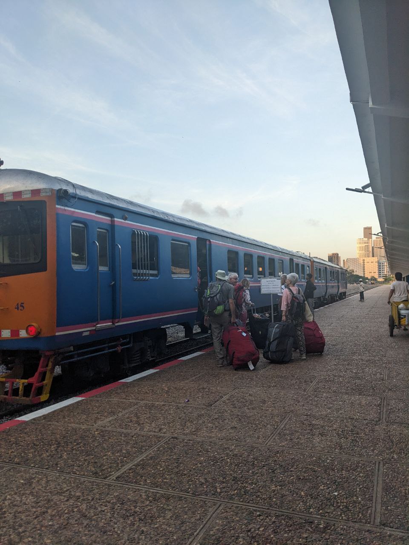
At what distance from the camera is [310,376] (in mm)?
7254

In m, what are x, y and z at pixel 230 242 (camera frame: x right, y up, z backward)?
(0.75, 0.88, -13.34)

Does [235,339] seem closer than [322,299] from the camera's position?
Yes

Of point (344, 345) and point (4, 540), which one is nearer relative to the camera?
point (4, 540)

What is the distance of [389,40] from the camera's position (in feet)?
24.8

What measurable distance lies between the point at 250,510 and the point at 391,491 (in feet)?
3.40

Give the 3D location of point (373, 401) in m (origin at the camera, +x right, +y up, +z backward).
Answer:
(2.07, -1.58, -5.66)

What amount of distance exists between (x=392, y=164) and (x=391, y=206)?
842 cm

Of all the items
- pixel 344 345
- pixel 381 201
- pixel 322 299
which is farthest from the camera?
pixel 322 299

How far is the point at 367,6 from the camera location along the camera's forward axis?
22.1 ft

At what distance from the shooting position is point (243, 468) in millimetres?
3748

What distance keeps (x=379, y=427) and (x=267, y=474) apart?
5.40 ft

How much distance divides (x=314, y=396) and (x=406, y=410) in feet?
3.76

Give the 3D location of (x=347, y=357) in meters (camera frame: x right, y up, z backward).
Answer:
(2.76, -1.64, -8.97)

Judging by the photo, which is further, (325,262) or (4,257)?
(325,262)

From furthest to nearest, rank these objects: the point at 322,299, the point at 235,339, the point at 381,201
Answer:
the point at 322,299 > the point at 381,201 > the point at 235,339

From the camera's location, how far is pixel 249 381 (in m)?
6.99

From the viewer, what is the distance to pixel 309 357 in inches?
362

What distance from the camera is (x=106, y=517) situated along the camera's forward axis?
119 inches

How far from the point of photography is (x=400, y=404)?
18.0ft

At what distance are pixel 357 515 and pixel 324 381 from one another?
399cm

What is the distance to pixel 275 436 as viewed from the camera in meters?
4.45

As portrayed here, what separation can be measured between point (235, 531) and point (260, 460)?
1.08 meters
